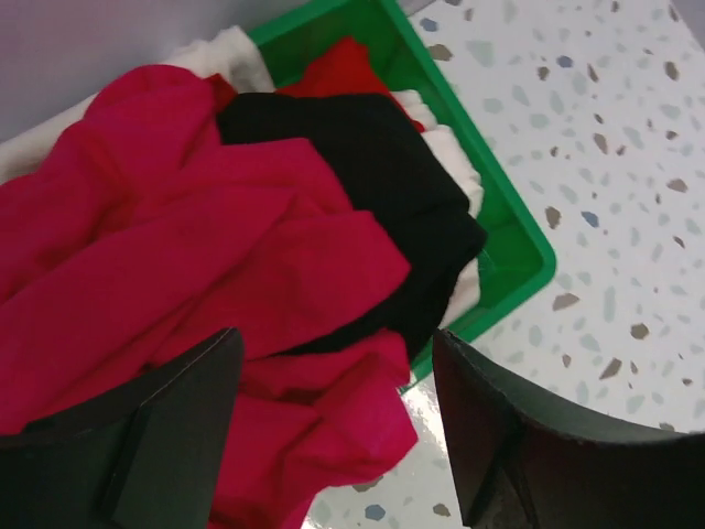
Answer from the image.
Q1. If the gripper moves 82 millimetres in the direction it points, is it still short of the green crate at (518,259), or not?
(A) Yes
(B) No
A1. (A) Yes

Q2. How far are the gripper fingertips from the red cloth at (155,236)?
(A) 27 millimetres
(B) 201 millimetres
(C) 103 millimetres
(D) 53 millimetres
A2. (C) 103 millimetres

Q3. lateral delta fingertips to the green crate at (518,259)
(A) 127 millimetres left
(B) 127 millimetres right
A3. (B) 127 millimetres right

